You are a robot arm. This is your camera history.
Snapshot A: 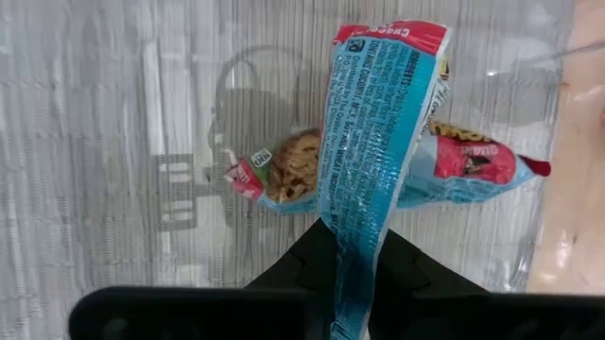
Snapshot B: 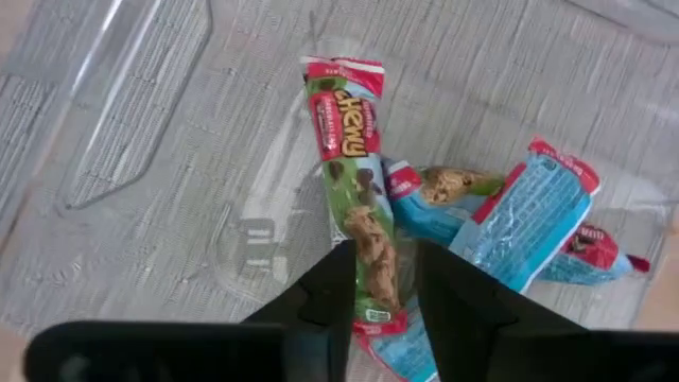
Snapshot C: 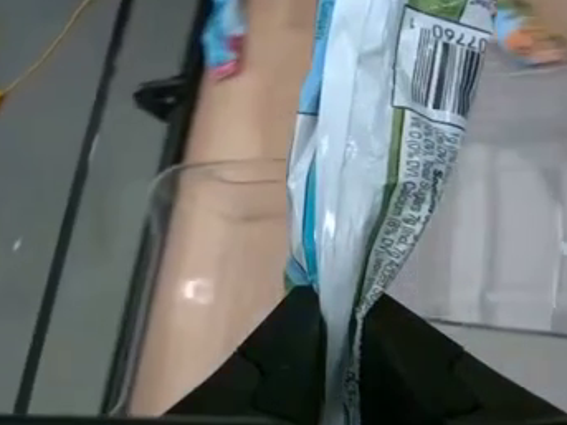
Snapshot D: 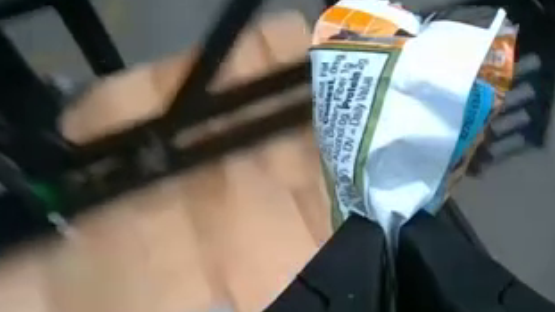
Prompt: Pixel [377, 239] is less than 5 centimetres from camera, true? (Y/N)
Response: N

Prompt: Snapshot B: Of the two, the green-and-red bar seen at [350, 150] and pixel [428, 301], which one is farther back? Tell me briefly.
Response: The green-and-red bar seen at [350, 150] is the more distant one.

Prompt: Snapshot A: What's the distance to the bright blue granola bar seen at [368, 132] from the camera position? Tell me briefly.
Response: 7.6 centimetres from the camera.

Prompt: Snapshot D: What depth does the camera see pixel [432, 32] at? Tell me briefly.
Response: It's roughly 11.1 centimetres from the lens.

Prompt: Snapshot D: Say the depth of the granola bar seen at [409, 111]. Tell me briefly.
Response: It's roughly 10.4 centimetres from the lens.

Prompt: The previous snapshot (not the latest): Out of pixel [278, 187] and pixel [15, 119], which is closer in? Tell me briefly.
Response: Pixel [278, 187] is in front.

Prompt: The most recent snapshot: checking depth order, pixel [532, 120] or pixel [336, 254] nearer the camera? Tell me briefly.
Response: Pixel [336, 254] sits closer.

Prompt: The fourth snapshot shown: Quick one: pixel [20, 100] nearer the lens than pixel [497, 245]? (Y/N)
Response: Y

